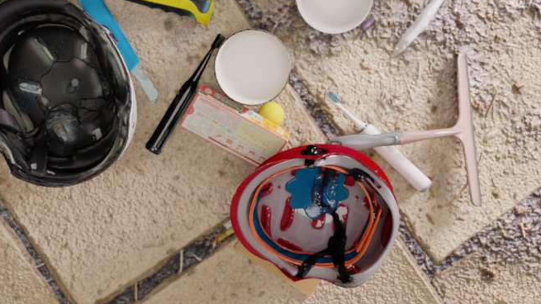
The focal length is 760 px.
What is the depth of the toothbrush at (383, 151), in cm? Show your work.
Edge pixels: (327, 94), (428, 189)
Physical size across the view ≈ 22.1 cm
Size in pixels = √((428 - 327)² + (189 - 94)²) = 139 px
Depth = focal length · physical size / size in pixels = 760 · 22.1 / 139 = 120.8 cm
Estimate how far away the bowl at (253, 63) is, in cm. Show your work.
Edge pixels: (214, 66), (292, 66)
Physical size across the view ≈ 11.9 cm
Size in pixels = 292 - 214 = 78 px
Depth = focal length · physical size / size in pixels = 760 · 11.9 / 78 = 115.9 cm
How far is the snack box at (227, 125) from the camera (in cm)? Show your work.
Edge pixels: (190, 103), (279, 151)
Physical size across the view ≈ 15.6 cm
Size in pixels = √((279 - 190)² + (151 - 103)²) = 101 px
Depth = focal length · physical size / size in pixels = 760 · 15.6 / 101 = 117.4 cm
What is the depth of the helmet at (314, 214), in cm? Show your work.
Edge pixels: (229, 214), (399, 214)
Physical size across the view ≈ 25.5 cm
Size in pixels = 399 - 229 = 170 px
Depth = focal length · physical size / size in pixels = 760 · 25.5 / 170 = 114.0 cm
